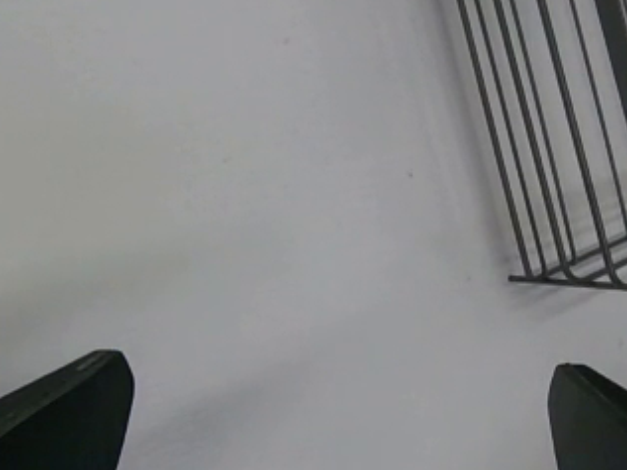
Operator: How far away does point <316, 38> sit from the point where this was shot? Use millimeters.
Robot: 357
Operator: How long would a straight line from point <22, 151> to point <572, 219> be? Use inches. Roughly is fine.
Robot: 12
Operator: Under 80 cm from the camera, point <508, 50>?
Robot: yes
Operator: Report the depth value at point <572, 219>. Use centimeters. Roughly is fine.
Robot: 46
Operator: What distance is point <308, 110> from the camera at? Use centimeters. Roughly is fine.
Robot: 35
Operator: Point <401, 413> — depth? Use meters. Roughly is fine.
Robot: 0.35
